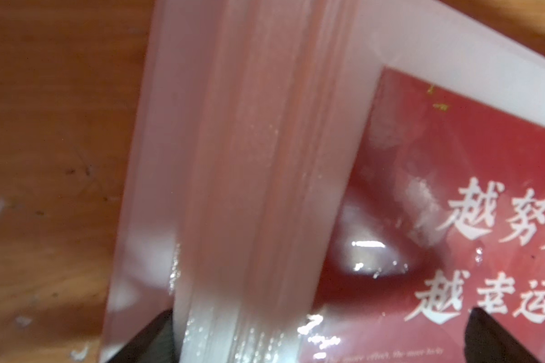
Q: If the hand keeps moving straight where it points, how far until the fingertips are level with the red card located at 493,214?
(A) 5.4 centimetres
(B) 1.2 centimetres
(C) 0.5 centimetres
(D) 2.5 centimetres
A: D
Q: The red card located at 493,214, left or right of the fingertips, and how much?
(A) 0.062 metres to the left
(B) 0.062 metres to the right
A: B
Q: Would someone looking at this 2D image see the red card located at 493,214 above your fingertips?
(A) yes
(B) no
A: A
